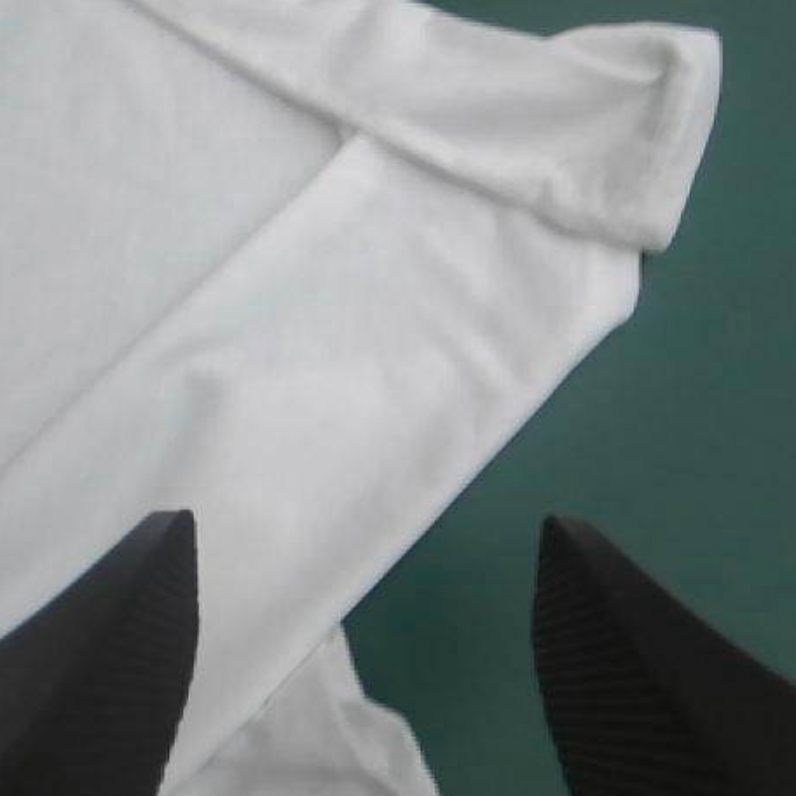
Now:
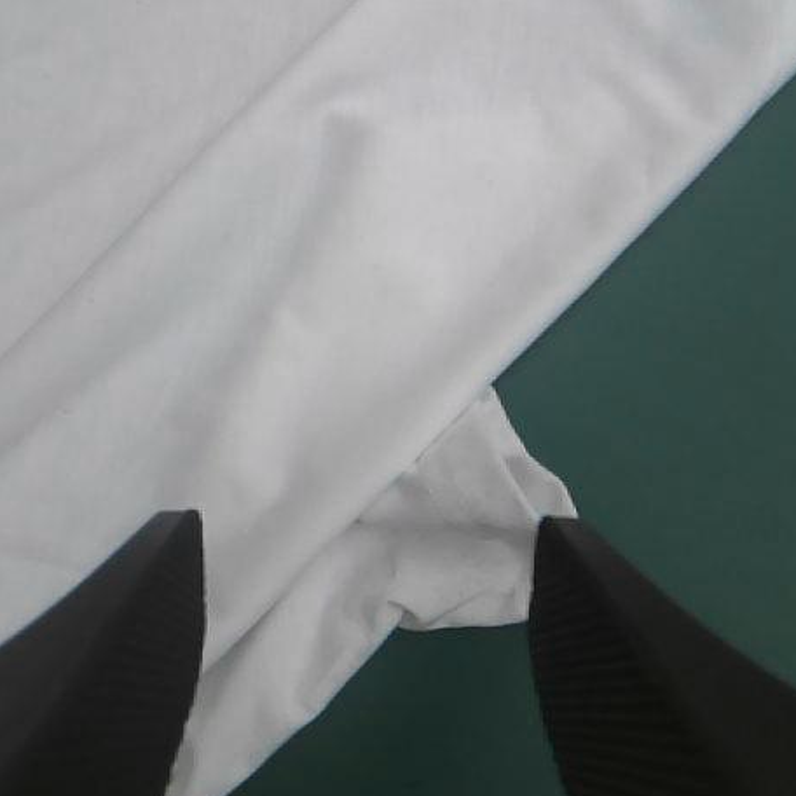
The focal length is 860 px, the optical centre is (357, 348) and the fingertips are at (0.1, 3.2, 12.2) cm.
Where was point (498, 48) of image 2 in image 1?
[342, 311]
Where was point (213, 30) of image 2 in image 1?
[85, 289]
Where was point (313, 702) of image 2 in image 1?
out of view
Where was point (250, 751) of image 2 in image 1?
out of view
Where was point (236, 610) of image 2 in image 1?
out of view
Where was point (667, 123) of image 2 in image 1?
[491, 383]
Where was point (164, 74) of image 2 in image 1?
[36, 328]
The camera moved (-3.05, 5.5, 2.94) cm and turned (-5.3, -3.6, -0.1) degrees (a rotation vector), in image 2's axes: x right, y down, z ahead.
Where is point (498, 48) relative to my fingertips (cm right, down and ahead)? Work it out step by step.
Match in image 1: (342, 311)
Lens distortion: small
With the camera's turn undone = (342, 311) rotated by (5.3, 3.6, 0.1) degrees = (396, 231)
Shift in y = 231 − 48 = 183 px
Pixels from centre = 231 − 348 = -117 px
Depth = (focal length × move down − pixels from centre × move ahead) ÷ shift = (860 × 5.5 − (-117) × 2.94) ÷ 183 = (4730 − (-343.98)) ÷ 183 = 5073.98 ÷ 183 = 27.7 cm
Right of the camera = (x − centre x) × depth ÷ focal length = (498 − 357) × 27.7 ÷ 860 = 4.5 cm
Down from the camera = (y − centre y) × depth ÷ focal length = (48 − 348) × 27.7 ÷ 860 = -9.7 cm
From the fingertips = (right, down, depth) − fingertips = (4.5, -9.7, 27.7) − (0.1, 3.2, 12.2) = (4.4, -12.9, 15.5) cm
Between the fingers? no
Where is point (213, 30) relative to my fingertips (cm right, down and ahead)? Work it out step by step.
Match in image 1: (85, 289)
Lens distortion: small
With the camera's turn undone = (85, 289) rotated by (5.3, 3.6, 0.1) degrees = (141, 210)
Shift in y = 210 − 30 = 180 px
Pixels from centre = 210 − 348 = -138 px
Depth = (focal length × move down − pixels from centre × move ahead) ÷ shift = (860 × 5.5 − (-138) × 2.94) ÷ 180 = (4730 − (-405.72)) ÷ 180 = 5135.72 ÷ 180 = 28.5 cm
Right of the camera = (x − centre x) × depth ÷ focal length = (213 − 357) × 28.5 ÷ 860 = -4.8 cm
Down from the camera = (y − centre y) × depth ÷ focal length = (30 − 348) × 28.5 ÷ 860 = -10.5 cm
From the fingertips = (right, down, depth) − fingertips = (-4.8, -10.5, 28.5) − (0.1, 3.2, 12.2) = (-4.9, -13.7, 16.3) cm
Between the fingers? no
